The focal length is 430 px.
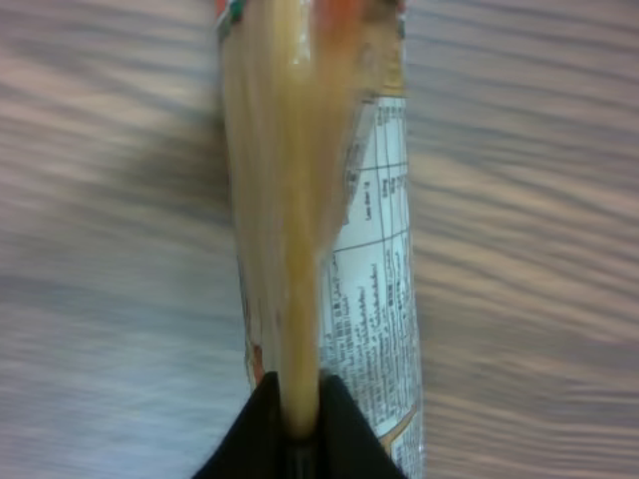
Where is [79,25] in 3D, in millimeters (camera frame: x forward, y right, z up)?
(128, -73, 65)

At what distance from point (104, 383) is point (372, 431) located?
11.9 cm

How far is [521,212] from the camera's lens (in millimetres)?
156

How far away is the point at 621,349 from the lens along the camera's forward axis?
6.72 inches

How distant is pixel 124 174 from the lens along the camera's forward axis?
13.7cm

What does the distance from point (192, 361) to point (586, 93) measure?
0.166 m

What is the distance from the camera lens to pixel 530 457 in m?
0.175

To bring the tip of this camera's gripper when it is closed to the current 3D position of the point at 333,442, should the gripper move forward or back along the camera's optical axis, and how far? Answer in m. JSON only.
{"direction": "back", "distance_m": 0.031}

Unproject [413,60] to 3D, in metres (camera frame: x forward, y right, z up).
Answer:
(0.142, 0.031, 0.059)

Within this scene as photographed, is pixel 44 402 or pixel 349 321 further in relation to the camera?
pixel 44 402

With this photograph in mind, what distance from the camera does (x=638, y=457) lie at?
18.1 cm

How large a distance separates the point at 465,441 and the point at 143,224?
14.5cm

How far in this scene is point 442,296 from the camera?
0.518 feet

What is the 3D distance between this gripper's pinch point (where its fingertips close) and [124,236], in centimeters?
8.5

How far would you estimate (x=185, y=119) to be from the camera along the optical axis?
137 millimetres

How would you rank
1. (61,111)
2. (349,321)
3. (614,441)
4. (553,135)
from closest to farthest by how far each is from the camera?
(349,321) → (61,111) → (553,135) → (614,441)

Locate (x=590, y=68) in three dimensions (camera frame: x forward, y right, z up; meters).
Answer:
(0.150, 0.093, 0.059)

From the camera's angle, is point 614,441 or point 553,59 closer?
point 553,59

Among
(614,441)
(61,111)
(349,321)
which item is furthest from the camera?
(614,441)

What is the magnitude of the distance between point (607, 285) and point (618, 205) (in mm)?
30

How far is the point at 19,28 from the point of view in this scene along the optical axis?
126mm

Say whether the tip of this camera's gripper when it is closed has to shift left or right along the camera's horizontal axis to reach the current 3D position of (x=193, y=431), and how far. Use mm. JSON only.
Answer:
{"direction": "left", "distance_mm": 43}

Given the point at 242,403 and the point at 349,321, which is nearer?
the point at 349,321

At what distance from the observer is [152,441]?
155mm

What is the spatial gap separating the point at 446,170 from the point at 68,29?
12.9 cm

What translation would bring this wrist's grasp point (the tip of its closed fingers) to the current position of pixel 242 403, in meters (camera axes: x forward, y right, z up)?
(0.061, -0.025, -0.025)

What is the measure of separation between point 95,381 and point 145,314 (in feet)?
0.101
